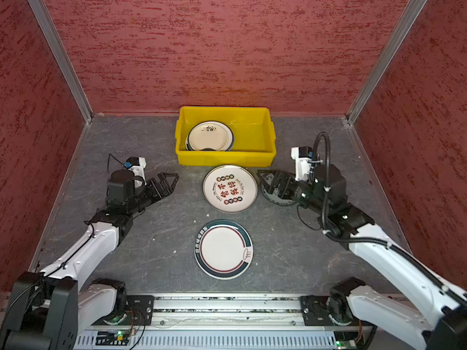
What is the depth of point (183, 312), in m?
0.765
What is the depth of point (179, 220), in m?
0.929
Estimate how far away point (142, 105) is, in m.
1.246
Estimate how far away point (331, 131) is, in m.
1.204
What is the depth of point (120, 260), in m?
0.845
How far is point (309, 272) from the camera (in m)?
0.825
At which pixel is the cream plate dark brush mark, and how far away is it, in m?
(204, 135), 1.112 m
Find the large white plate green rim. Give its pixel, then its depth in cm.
(225, 250), 85.6 cm
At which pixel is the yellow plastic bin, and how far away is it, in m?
(254, 135), 1.150 m
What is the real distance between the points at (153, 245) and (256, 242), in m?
0.326
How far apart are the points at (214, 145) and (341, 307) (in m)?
0.641
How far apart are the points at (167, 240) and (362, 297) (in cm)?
54.7
